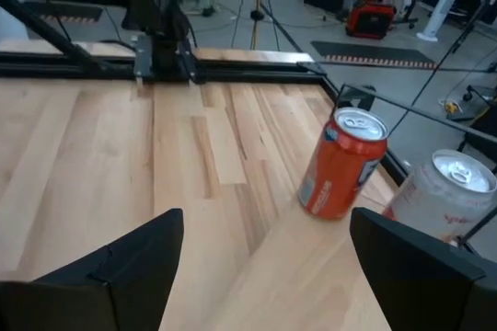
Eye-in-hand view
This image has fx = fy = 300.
(1) can u tell if the orange can located at [350, 151] is left or right of gripper
A) left
B) right
Solution: B) right
(2) Find the distance between the silver-topped can located at [442, 200] and the camera.
A) 23.1 in
B) 15.2 in
C) 9.9 in
Solution: C) 9.9 in
(3) Must the jaws be moved left so they line up with the silver-topped can located at [442, 200]?
A) No
B) Yes
Solution: A) No
(4) How far is it, along the gripper's heading, from the fingertips to the orange can located at [350, 151]?
A) 15.2 in
B) 7.0 in
Solution: B) 7.0 in
